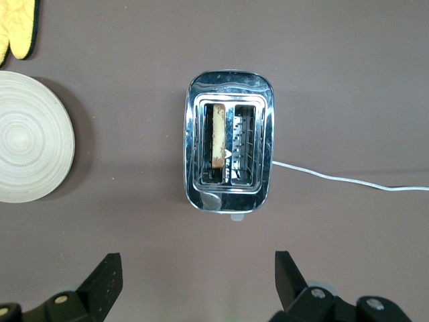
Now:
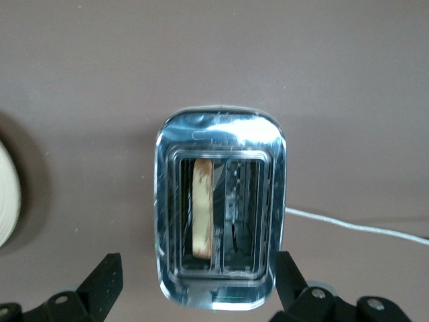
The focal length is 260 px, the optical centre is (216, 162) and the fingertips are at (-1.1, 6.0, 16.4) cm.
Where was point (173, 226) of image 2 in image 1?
[197, 152]
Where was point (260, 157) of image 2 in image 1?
[257, 104]
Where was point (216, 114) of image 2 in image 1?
[228, 73]
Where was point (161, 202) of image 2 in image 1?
[190, 133]
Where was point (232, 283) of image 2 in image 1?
[237, 191]
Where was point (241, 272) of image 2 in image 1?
[243, 185]
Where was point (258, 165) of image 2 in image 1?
[255, 109]
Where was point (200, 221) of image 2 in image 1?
[218, 137]
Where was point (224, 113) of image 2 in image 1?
[233, 73]
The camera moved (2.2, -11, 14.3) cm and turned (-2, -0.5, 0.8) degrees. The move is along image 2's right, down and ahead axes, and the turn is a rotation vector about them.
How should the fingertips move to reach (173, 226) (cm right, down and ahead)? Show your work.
Match in image 1: (197, 152)
Lens distortion: small
Without the rotation = (197, 152) rotated by (2, 0.5, -0.8) degrees = (199, 143)
Disparity in y = 143 - 226 = -83 px
Pixels from centre = 143 - 162 = -19 px
Depth = (focal length · move down - pixels from centre · move ahead) / disparity = (260 · (-11) - (-19) · 14.3) / (-83) = (-2860 - (-271.7)) / (-83) = -2588.3 / (-83) = 31.2 cm
Right of the camera = (x - centre x) · depth / focal length = (173 - 216) · 31.2 / 260 = -5.2 cm
Down from the camera = (y - centre y) · depth / focal length = (226 - 162) · 31.2 / 260 = 7.7 cm
From the fingertips = (right, down, depth) - fingertips = (-5.2, 7.7, 31.2) - (-1.1, 6.0, 16.4) = (-4.1, 1.7, 14.8) cm
Between the fingers? no
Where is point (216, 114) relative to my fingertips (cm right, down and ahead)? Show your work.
Match in image 1: (228, 73)
Lens distortion: small
Without the rotation = (228, 73) rotated by (2, 0.5, -0.8) degrees = (229, 63)
Disparity in y = 63 - 114 = -51 px
Pixels from centre = 63 - 162 = -99 px
Depth = (focal length · move down - pixels from centre · move ahead) / disparity = (260 · (-11) - (-99) · 14.3) / (-51) = (-2860 - (-1415.7)) / (-51) = -1444.3 / (-51) = 28.3 cm
Right of the camera = (x - centre x) · depth / focal length = (216 - 216) · 28.3 / 260 = 0.0 cm
Down from the camera = (y - centre y) · depth / focal length = (114 - 162) · 28.3 / 260 = -5.2 cm
From the fingertips = (right, down, depth) - fingertips = (0.0, -5.2, 28.3) - (-1.1, 6.0, 16.4) = (1.1, -11.2, 11.9) cm
Between the fingers? no
